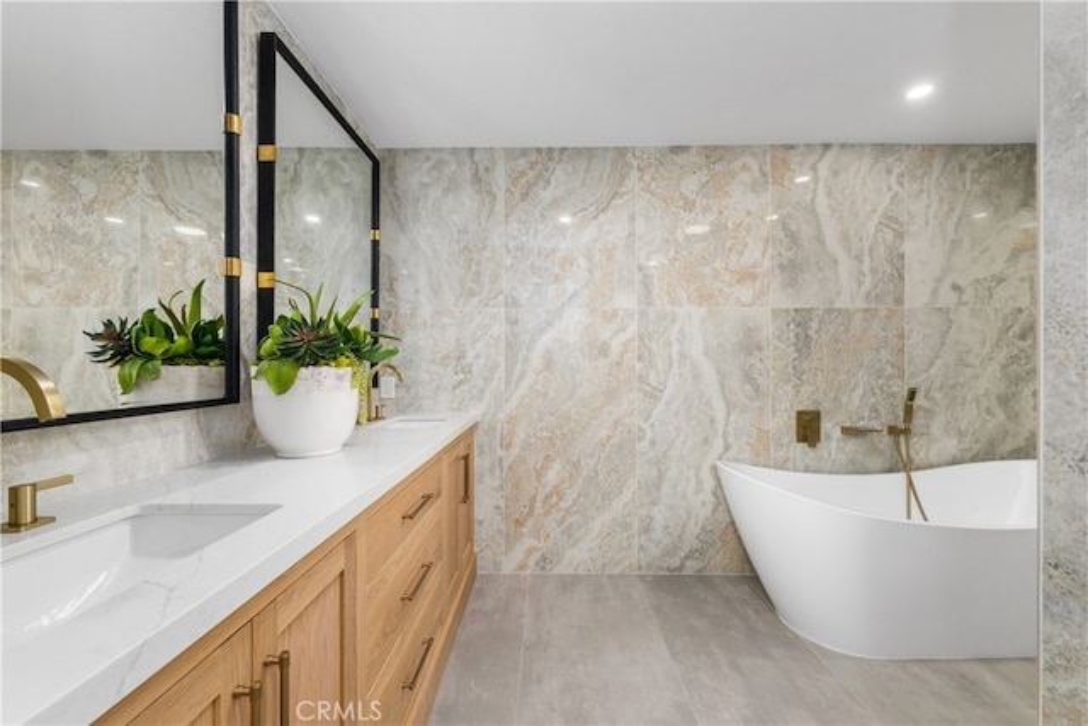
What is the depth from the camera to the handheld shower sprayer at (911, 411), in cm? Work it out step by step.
Opposite edges: (912, 387), (906, 429)
Actual size across the line of sight ~ 22.7 cm
Size in pixels = sqrt((912 - 906)**2 + (429 - 387)**2) = 42 px
Focal length ~ 530 px
Distance = focal length * actual size / size in pixels = 530 * 22.7 / 42 = 286.5 cm
